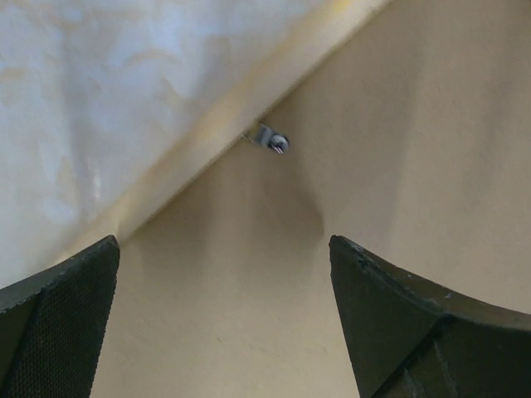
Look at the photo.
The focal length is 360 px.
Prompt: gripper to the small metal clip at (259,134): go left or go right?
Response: Right

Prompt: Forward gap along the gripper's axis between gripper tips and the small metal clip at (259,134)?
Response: Roughly 3.8 centimeters

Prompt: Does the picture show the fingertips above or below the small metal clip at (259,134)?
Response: Below

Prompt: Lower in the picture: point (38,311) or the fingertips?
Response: Point (38,311)

